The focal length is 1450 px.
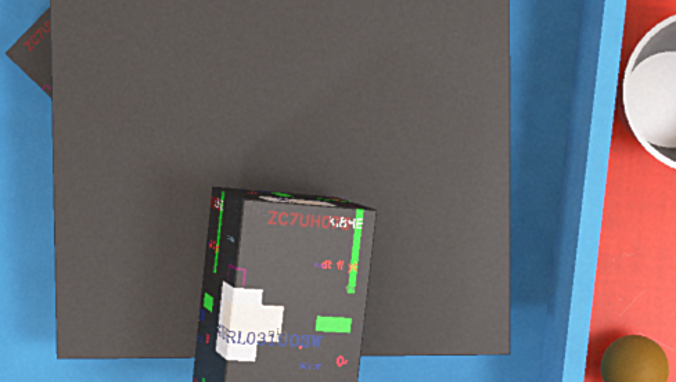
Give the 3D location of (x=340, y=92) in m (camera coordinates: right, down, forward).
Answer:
(0.001, -0.055, 0.808)

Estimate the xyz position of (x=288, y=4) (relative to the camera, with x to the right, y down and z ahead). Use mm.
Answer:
(-27, -103, 805)

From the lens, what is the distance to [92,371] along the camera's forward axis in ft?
2.832

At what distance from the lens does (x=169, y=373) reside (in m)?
0.865

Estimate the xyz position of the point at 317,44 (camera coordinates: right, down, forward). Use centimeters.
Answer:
(-1.1, -8.1, 80.7)

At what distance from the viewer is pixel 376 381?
2.848 feet

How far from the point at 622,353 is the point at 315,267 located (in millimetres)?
212

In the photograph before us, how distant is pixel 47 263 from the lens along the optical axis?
33.95 inches

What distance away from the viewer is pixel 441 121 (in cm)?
81.0

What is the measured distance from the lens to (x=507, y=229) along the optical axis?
0.813m

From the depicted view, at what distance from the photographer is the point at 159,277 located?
2.662 feet

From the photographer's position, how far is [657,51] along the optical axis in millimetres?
866

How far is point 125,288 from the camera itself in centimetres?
81.1
